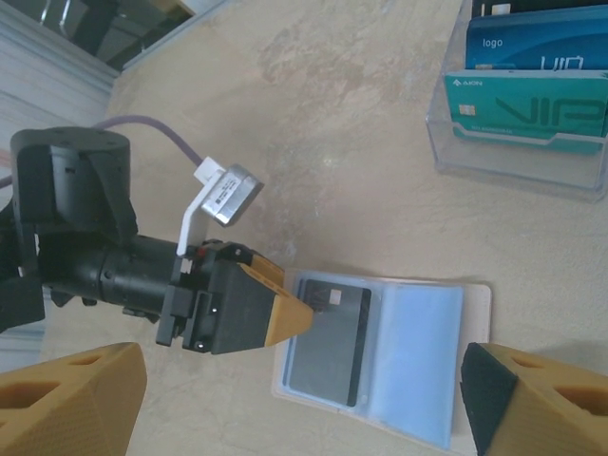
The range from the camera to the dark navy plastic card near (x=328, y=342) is 29.4 centimetres.
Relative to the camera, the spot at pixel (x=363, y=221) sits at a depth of 31.6 centimetres.
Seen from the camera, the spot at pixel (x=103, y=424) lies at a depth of 7.7 centimetres.
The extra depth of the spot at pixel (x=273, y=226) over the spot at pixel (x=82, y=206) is 14.4 centimetres.
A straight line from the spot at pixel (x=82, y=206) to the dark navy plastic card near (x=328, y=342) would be 20.0 centimetres long.
